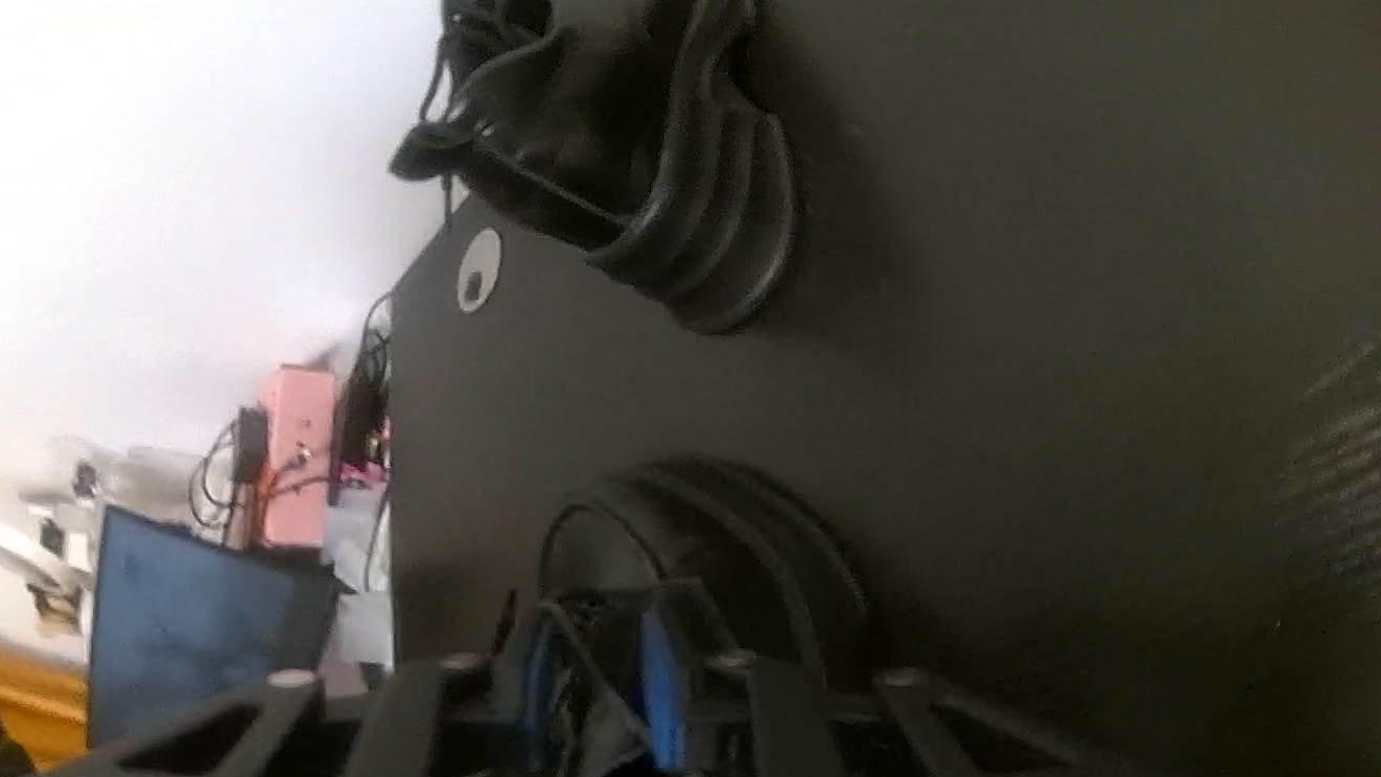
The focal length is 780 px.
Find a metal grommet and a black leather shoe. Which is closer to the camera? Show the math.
Metal grommet: pixel (478, 271), depth ≈ 51.9 cm
Black leather shoe: pixel (600, 120), depth ≈ 25.4 cm
Compare the depths: 25.4 < 51.9
Answer: black leather shoe
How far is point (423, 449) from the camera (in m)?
0.548
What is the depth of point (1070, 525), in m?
0.186
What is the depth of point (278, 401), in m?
0.707
